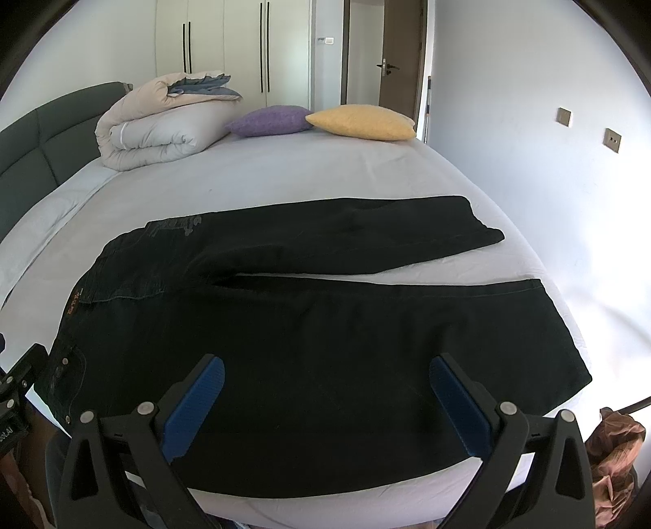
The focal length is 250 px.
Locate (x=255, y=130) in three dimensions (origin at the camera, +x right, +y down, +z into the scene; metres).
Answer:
(-0.255, -0.543, 0.752)

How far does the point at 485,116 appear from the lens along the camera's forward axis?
130.3 cm

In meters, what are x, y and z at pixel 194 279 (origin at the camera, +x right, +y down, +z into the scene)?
(-0.123, -0.003, 0.211)

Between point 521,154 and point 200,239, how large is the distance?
5.676 feet

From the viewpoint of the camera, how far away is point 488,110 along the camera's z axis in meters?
1.244

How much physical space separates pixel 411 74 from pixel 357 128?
2.307 meters

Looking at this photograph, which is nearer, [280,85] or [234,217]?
[234,217]

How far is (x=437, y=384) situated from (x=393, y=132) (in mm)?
765

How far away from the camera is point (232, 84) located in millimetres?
1735

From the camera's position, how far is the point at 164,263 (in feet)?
0.743

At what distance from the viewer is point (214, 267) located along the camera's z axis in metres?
0.217

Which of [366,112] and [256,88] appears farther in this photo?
[256,88]

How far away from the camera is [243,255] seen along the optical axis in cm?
22.3

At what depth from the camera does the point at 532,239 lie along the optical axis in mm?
1073

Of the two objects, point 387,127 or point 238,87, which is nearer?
point 387,127

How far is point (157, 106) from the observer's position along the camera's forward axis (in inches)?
24.44

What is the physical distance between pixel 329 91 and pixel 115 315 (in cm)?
302.6
